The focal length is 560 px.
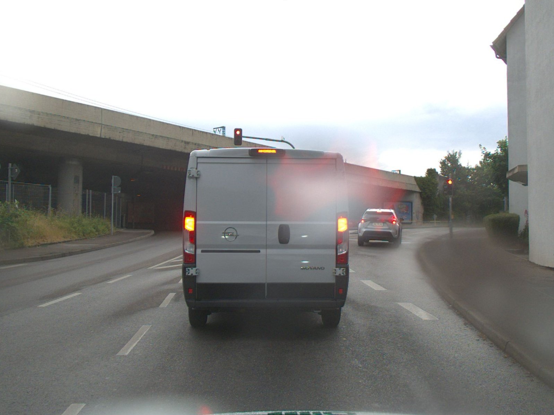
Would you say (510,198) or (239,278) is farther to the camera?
(510,198)

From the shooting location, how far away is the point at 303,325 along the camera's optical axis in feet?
23.6

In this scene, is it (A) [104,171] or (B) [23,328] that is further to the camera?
(A) [104,171]

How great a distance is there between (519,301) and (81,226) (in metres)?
22.6

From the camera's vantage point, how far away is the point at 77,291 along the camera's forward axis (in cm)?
1069

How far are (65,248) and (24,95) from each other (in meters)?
13.6

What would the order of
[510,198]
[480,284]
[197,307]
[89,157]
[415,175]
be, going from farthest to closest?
[415,175], [89,157], [510,198], [480,284], [197,307]

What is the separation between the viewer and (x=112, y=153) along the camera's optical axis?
38419 mm

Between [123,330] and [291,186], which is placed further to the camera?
[123,330]

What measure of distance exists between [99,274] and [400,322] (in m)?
8.25

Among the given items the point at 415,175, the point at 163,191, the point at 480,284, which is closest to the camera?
the point at 480,284

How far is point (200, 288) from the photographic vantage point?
6612 millimetres

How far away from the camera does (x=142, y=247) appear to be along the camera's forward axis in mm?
23509

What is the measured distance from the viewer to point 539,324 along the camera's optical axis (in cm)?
701

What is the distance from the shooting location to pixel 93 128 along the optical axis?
34.3 meters

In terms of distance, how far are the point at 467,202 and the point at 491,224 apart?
58.8 meters

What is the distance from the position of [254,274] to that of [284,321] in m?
0.96

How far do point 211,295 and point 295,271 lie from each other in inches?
40.6

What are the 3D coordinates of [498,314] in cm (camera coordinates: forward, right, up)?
(774, 307, -142)

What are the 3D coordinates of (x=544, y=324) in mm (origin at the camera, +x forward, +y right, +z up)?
(6951, 3339, -1398)

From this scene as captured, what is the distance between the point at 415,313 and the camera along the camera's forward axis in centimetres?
843

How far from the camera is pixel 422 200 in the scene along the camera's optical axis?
73536 millimetres

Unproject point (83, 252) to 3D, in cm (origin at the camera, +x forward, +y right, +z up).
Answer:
(2084, -716, -159)
